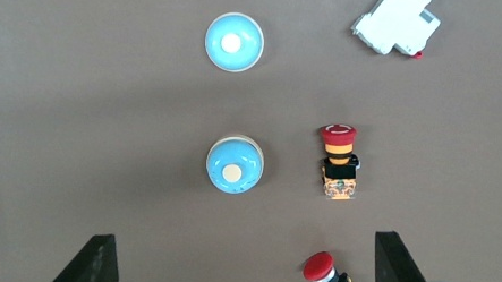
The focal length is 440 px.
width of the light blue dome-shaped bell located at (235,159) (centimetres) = 6.1
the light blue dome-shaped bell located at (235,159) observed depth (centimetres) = 46.9
